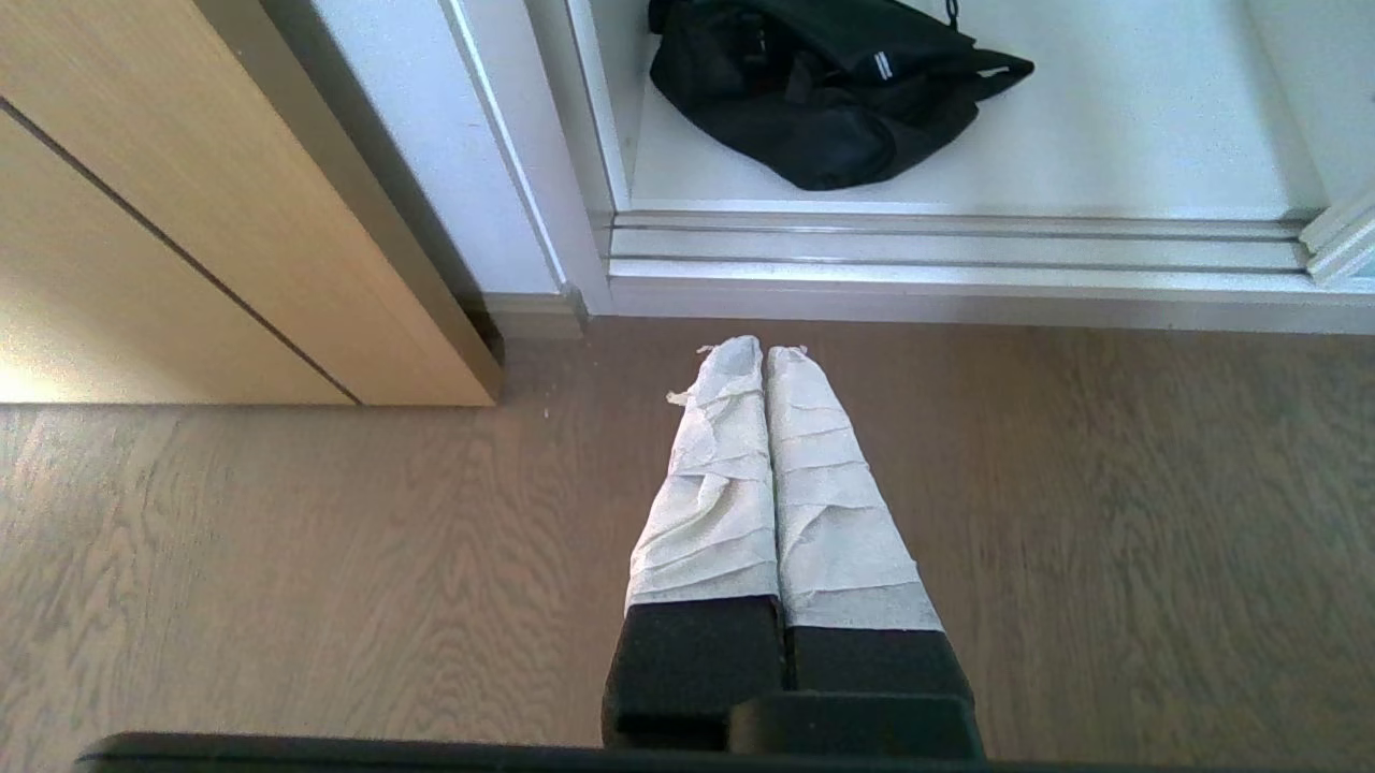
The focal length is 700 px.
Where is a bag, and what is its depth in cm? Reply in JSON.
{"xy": [826, 97], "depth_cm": 72.3}
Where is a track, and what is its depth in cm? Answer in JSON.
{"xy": [944, 242], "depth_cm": 76.5}
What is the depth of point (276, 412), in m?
0.816
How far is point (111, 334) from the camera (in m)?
0.630
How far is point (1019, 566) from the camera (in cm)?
69.0
